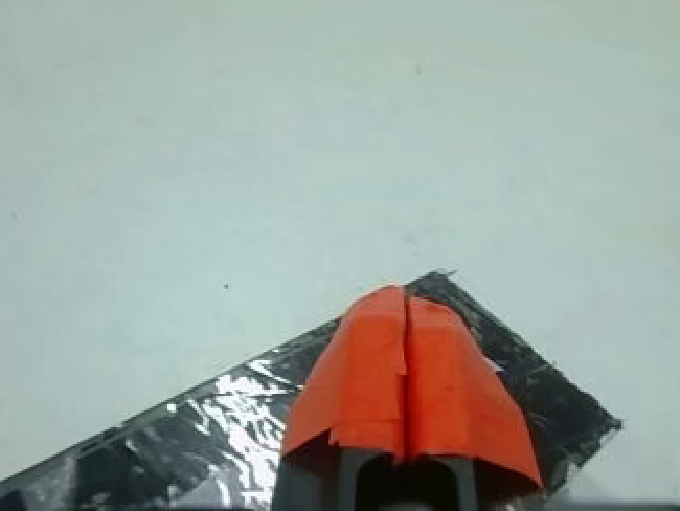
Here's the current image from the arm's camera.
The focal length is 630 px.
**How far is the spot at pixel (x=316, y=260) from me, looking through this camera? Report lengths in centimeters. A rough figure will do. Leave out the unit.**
18

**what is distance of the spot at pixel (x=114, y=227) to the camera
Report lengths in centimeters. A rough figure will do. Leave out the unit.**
17

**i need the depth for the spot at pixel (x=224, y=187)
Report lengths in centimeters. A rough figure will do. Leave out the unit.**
19

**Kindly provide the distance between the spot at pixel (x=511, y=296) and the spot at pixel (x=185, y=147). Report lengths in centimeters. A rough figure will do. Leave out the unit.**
11

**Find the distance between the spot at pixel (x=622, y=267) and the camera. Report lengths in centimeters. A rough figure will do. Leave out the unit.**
21

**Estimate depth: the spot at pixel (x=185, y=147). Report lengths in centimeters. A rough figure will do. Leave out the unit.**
20

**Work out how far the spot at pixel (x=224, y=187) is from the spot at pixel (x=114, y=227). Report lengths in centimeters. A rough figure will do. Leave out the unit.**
4

